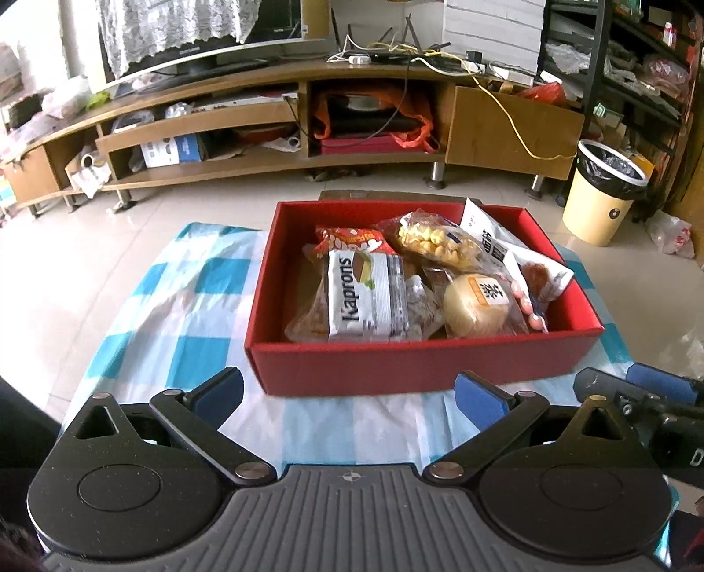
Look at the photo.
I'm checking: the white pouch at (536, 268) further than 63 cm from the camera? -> no
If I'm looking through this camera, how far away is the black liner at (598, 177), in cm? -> roughly 69.0 cm
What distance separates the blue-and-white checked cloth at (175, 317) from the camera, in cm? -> roughly 29.8 cm
